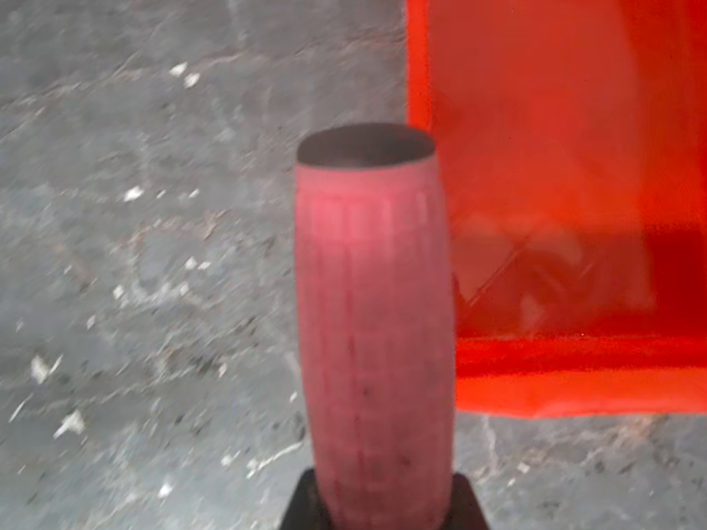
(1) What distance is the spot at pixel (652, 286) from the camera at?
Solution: 22.6cm
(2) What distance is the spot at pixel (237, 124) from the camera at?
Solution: 23.9cm
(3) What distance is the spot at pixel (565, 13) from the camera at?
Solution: 22.4cm
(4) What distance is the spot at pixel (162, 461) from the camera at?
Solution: 24.6cm
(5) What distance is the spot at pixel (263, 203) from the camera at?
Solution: 23.9cm
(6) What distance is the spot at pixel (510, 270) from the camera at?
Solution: 23.0cm
